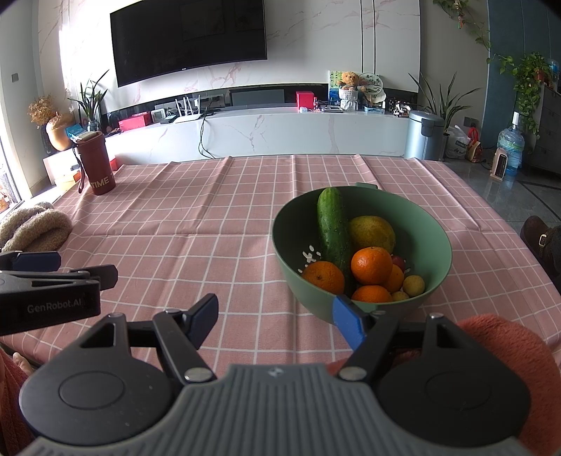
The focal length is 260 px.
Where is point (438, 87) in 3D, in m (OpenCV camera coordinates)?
(1.268, -1.170, 1.535)

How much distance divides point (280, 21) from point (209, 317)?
1.946m

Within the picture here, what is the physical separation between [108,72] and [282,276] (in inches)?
88.54

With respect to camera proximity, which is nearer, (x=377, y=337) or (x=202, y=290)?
(x=377, y=337)

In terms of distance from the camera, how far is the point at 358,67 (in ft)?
5.049

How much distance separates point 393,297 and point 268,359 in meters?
0.134

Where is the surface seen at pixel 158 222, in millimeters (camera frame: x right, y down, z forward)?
(-203, -22, 419)

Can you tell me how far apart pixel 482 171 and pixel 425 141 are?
803mm

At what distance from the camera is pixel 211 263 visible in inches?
13.34

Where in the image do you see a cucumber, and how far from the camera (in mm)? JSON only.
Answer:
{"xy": [333, 228], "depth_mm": 279}

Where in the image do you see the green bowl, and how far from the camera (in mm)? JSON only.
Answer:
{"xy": [435, 239], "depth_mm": 255}

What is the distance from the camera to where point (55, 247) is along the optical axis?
371 mm

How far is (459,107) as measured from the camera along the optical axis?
1379mm

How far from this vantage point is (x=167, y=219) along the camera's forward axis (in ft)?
1.417

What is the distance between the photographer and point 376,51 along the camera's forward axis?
1443 millimetres

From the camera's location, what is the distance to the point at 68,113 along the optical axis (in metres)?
1.577

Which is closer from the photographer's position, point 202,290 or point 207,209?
point 202,290

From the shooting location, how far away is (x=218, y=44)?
54.43 inches

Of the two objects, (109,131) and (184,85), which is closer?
(184,85)
